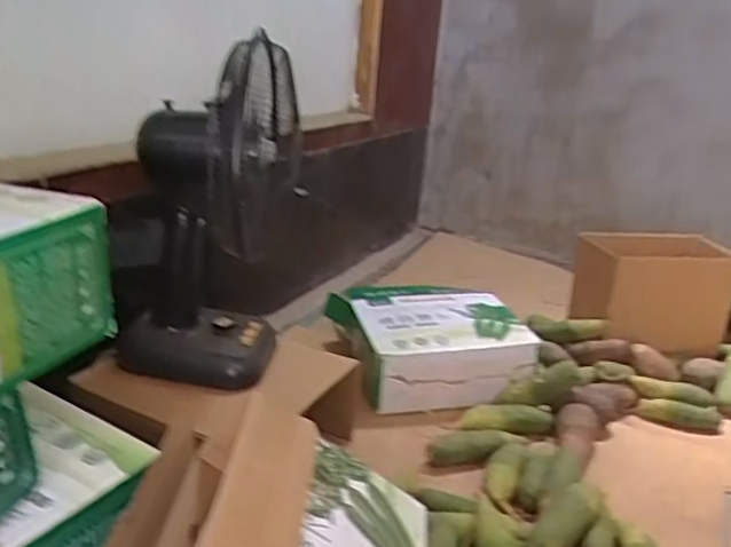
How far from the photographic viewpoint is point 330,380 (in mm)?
1269

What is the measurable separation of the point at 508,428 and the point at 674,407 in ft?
1.38

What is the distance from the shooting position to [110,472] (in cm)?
73.4

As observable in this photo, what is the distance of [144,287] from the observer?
147.3cm

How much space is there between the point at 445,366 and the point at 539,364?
0.22 m

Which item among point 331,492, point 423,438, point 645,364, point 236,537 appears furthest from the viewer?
point 645,364

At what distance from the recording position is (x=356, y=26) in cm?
231.3

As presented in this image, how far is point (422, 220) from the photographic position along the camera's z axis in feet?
8.71

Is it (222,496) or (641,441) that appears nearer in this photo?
(222,496)

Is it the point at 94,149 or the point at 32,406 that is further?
the point at 94,149

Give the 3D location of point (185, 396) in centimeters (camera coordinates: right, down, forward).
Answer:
(-28.3, 19.3, 109.3)

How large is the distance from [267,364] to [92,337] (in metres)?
0.54

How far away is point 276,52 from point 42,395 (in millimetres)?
611

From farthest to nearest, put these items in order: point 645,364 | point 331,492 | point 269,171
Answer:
point 645,364, point 269,171, point 331,492

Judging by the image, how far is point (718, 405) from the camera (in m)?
1.57

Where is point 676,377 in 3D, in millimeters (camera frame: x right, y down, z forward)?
(739, 246, 1654)

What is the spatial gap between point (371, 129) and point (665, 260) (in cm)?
94.9

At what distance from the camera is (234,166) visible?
3.127 feet

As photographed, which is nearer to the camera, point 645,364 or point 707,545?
point 707,545

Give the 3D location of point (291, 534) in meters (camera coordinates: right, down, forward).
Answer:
(-0.075, 0.266, 0.708)

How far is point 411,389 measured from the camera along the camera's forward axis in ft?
4.70

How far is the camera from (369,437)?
1.37 metres

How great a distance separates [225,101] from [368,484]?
1.835 ft
